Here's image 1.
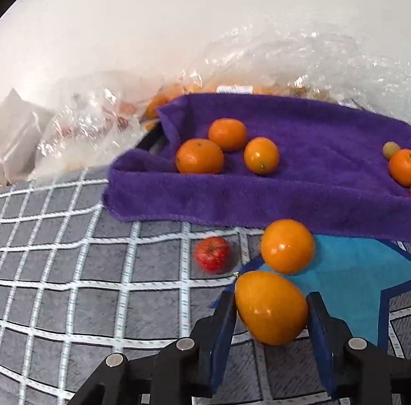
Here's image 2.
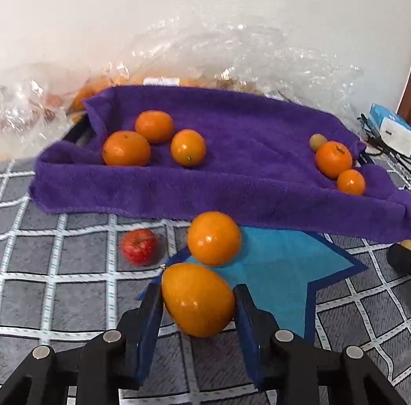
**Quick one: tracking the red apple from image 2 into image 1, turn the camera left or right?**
Right

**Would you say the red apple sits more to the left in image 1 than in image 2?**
No

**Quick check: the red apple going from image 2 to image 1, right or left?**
Right

